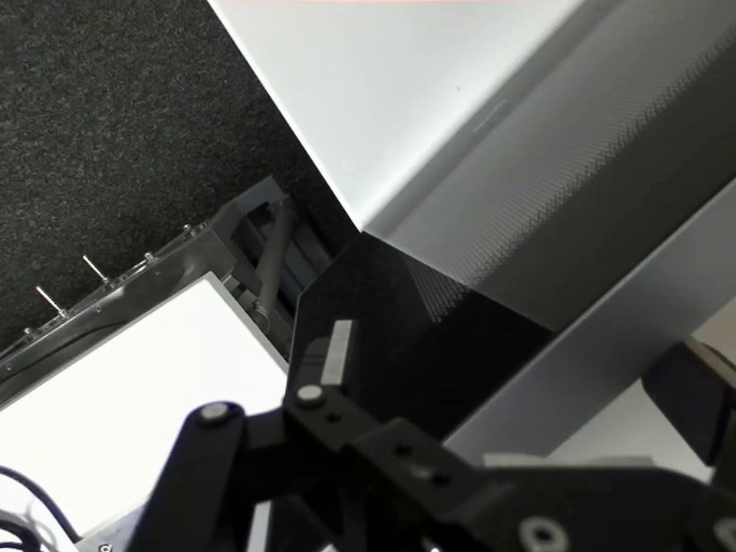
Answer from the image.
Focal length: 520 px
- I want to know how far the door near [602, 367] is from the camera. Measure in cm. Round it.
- Around 14 cm.
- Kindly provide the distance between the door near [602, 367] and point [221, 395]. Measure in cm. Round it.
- roughly 52 cm
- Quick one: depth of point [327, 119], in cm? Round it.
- Estimated at 36 cm.
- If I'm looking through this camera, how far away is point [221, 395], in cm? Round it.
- Looks like 60 cm.
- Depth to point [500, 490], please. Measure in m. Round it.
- 0.08 m.
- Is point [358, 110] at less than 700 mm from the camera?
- Yep
